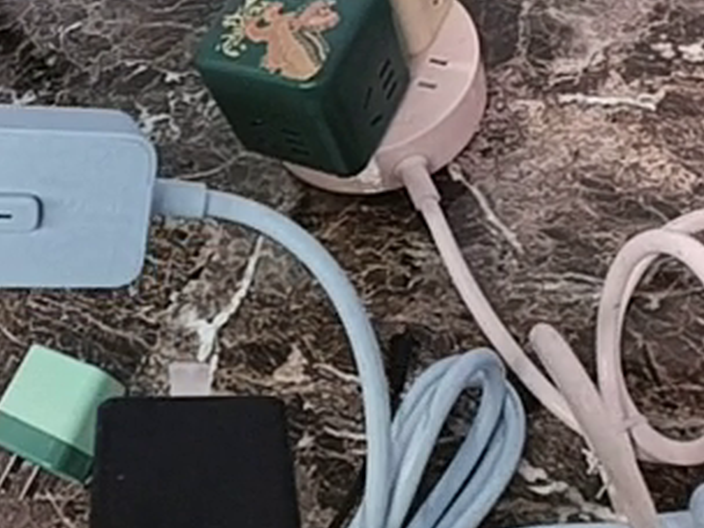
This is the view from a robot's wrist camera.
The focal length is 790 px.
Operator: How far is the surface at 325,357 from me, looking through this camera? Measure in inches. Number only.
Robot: 11.8
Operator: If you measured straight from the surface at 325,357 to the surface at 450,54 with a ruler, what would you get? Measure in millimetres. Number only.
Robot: 131
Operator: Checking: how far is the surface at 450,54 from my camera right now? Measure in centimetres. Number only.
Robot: 31.4
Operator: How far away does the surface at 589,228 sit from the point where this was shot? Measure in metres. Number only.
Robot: 0.298
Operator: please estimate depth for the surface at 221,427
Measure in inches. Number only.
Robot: 3.9
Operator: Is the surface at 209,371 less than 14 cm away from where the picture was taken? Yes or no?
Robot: no
